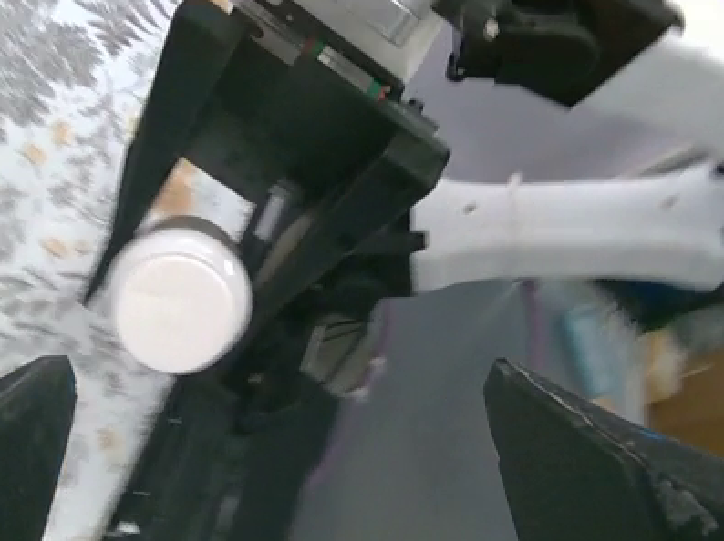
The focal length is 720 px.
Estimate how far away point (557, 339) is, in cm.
82.8
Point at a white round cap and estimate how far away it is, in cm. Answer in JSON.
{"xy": [177, 283], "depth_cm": 22.6}
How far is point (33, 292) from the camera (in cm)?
45.0
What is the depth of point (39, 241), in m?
0.465
